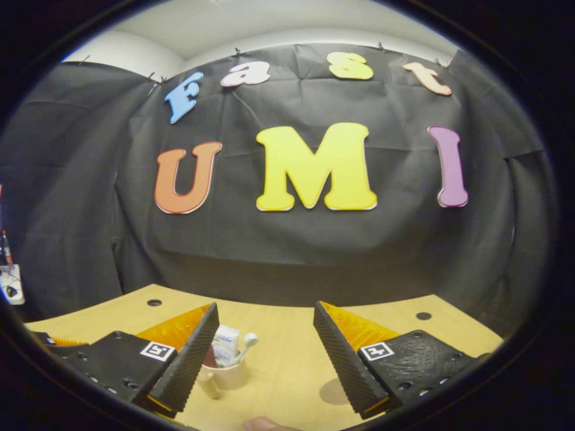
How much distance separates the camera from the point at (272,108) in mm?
605 millimeters

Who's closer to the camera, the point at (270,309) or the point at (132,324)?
the point at (132,324)

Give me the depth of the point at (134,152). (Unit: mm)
665 millimeters

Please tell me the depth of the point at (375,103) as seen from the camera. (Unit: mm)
532 millimeters

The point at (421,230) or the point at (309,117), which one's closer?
the point at (421,230)

